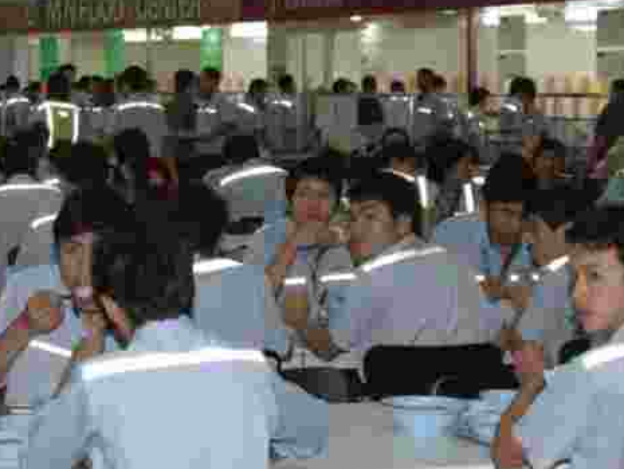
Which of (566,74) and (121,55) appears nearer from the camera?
(566,74)

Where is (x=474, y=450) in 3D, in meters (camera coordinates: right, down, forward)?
(0.35, 0.47, 4.66)

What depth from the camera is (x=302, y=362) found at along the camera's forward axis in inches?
258

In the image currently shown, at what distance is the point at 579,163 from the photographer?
50.5 ft

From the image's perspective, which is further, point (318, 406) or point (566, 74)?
point (566, 74)

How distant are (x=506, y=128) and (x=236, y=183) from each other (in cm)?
468

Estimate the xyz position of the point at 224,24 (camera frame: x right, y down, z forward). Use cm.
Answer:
(-86, -206, 2095)

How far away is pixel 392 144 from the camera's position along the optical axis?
34.4ft

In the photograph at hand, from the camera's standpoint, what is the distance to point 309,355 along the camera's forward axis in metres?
6.68

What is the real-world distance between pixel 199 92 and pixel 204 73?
0.27 m

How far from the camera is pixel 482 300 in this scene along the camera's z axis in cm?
675

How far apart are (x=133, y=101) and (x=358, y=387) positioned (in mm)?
11337

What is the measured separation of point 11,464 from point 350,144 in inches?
537

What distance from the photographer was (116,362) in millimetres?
3903

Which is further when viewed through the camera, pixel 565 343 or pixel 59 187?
pixel 59 187

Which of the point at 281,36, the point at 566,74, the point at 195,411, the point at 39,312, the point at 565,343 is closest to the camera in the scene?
the point at 195,411

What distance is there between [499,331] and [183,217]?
53.3 inches

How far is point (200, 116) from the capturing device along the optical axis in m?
17.8

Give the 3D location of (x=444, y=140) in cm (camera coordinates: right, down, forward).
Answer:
(68, -48, 1095)

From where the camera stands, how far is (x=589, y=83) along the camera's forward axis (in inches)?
639

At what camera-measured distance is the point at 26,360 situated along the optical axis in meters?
5.63

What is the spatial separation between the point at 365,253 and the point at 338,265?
718 mm

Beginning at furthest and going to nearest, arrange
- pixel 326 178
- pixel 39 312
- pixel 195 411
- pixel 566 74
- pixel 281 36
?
pixel 281 36 > pixel 566 74 > pixel 326 178 > pixel 39 312 > pixel 195 411
